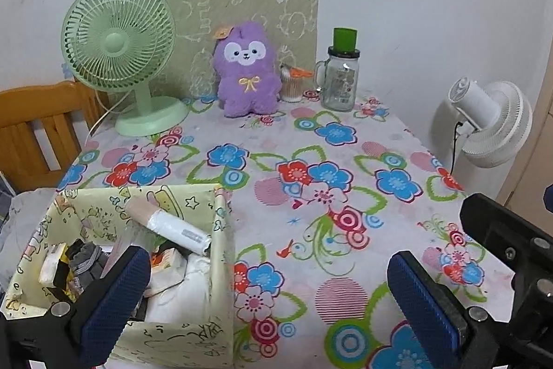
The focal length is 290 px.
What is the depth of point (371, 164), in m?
0.472
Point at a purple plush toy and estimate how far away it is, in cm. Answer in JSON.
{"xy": [247, 70], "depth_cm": 58.3}
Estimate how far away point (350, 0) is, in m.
0.619
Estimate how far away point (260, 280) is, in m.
0.297
